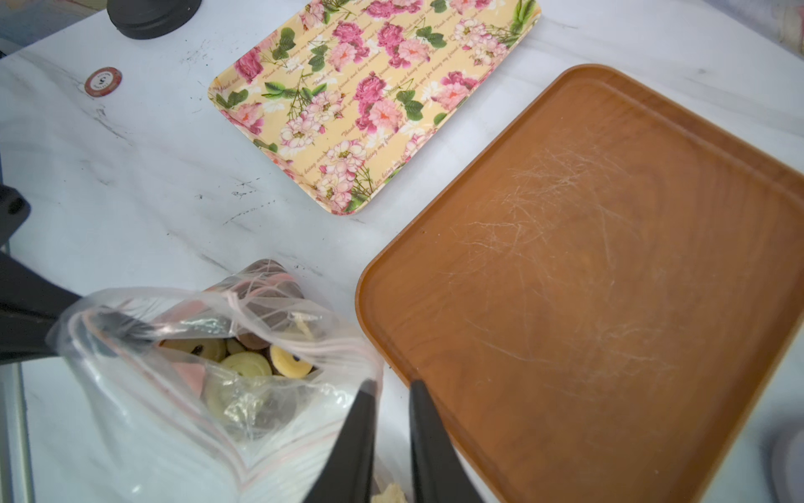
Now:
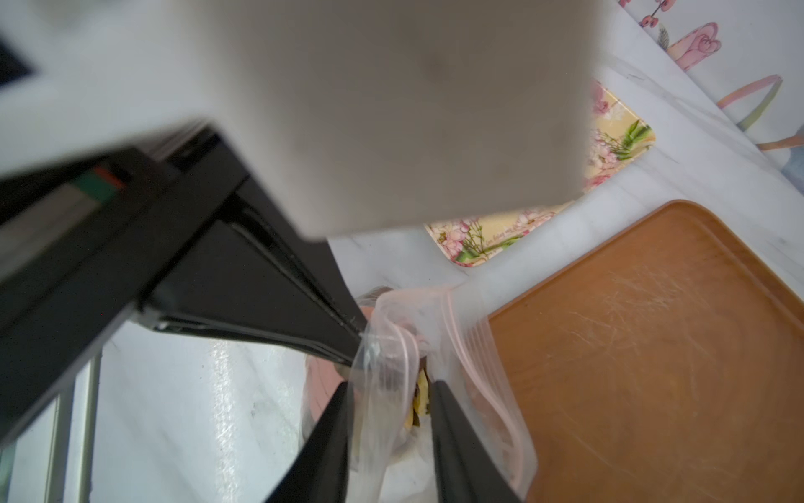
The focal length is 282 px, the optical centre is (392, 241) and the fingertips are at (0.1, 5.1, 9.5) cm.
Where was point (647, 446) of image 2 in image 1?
[563, 330]
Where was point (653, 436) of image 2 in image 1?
[569, 318]
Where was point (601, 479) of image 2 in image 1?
[516, 376]
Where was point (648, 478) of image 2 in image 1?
[567, 360]
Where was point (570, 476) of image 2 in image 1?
[484, 382]
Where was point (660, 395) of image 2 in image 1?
[573, 275]
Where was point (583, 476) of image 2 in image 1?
[498, 378]
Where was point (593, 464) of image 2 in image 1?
[508, 363]
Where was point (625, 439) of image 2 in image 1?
[539, 330]
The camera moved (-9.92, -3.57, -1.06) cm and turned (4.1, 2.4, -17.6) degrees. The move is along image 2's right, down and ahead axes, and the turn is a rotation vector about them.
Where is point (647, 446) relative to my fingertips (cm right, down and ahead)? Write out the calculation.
Match in image 1: (563, 330)
Lens distortion: small
Corrected for the turn = (563, 330) rotated by (-4.1, -2.4, 17.6) degrees = (515, 397)
Disparity in x = 515 − 647 = -132 px
Pixels from centre = 515 − 392 = 123 px
Depth = (focal length × move right − pixels from centre × move ahead) ÷ disparity = (282 × (-9.92) − 123 × (-1.06)) ÷ (-132) = (-2797.44 − (-130.38)) ÷ (-132) = -2667.06 ÷ (-132) = 20.2 cm
Right of the camera ≈ 18.3 cm
Down from the camera ≈ 13.8 cm
From the fingertips = (right, down, depth) − fingertips = (18.3, 13.8, 20.2) − (0.1, 5.1, 9.5) = (18.2, 8.7, 10.7) cm
Between the fingers? no
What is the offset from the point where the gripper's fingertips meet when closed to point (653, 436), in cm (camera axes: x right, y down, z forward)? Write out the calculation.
Match in image 1: (569, 318)
Lens distortion: small
Corrected for the turn = (569, 318) rotated by (-4.1, -2.4, 17.6) degrees = (523, 387)
Disparity in x = 523 − 653 = -130 px
Pixels from centre = 523 − 392 = 131 px
Depth = (focal length × move right − pixels from centre × move ahead) ÷ disparity = (282 × (-9.92) − 131 × (-1.06)) ÷ (-130) = (-2797.44 − (-138.86)) ÷ (-130) = -2658.58 ÷ (-130) = 20.5 cm
Right of the camera ≈ 19.1 cm
Down from the camera ≈ 13.3 cm
From the fingertips = (right, down, depth) − fingertips = (19.1, 13.3, 20.5) − (0.1, 5.1, 9.5) = (19.0, 8.2, 11.0) cm
Between the fingers? no
